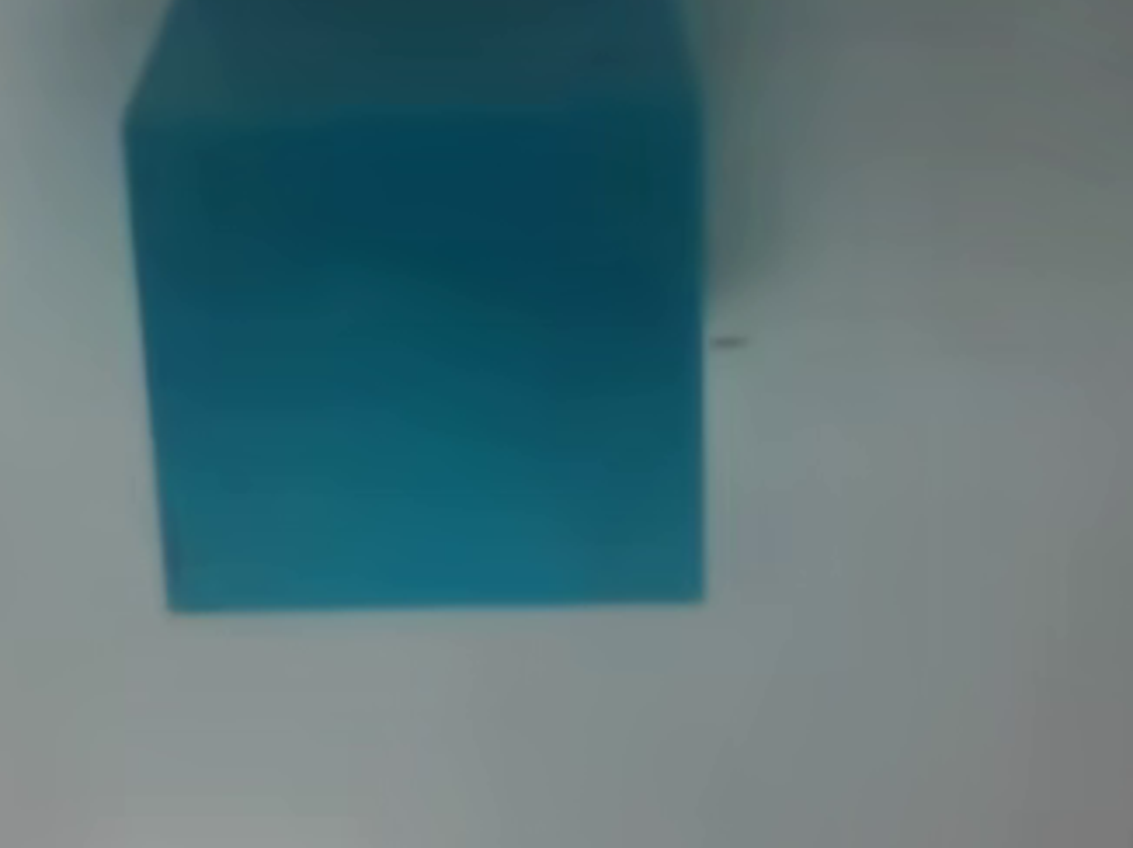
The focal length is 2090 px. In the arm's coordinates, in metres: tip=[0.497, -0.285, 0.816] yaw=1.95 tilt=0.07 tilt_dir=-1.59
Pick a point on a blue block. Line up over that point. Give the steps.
Blue block: pixel (411, 158)
Where the gripper would land: (433, 412)
Error right in the picture ≈ -0.002 m
Error up in the picture ≈ 0.019 m
Picture right, in the arm's axes = (cos(yaw), sin(yaw)) = (cos(1.95), sin(1.95)) = (-0.370, 0.929)
Picture up, in the arm's axes = (-sin(yaw), cos(yaw)) = (-0.929, -0.370)
Move = error right * picture right + error up * picture up = -0.002 * (-0.370, 0.929) + 0.019 * (-0.929, -0.370) = (-0.017, -0.009) m
Target = tip + move = (0.497, -0.285) + (-0.017, -0.009) = (0.480, -0.294) m
Distance to move = sqrt((-0.017)^2 + (-0.009)^2) = 0.019 m
Lined up to begin with (within 0.02 m)? 0.019 < 0.02, so yes
